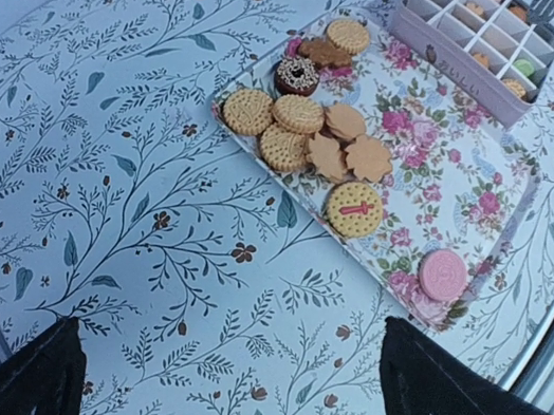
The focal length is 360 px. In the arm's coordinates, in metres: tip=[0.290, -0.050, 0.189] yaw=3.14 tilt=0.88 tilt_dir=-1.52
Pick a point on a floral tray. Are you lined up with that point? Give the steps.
Floral tray: at (458, 192)
Spot straight below the gripper: (250, 327)
Offset right in the image ≈ 0.196 m
Offset up in the image ≈ 0.101 m
Image right, in the arm's axes = (cos(yaw), sin(yaw)) = (cos(3.14), sin(3.14)) = (-1.000, 0.002)
Image up, in the arm's axes = (-sin(yaw), cos(yaw)) = (-0.002, -1.000)
Move = offset right · image right + offset up · image up = 0.196 · (-1.000, 0.002) + 0.101 · (-0.002, -1.000) = (-0.196, -0.101) m
Target = tip + move = (0.290, -0.050) + (-0.196, -0.101) = (0.094, -0.151) m
Distance to move = √((-0.196)² + (-0.101)²) = 0.220 m
Lined up (within 0.02 m)? 0.220 ≥ 0.02, so no
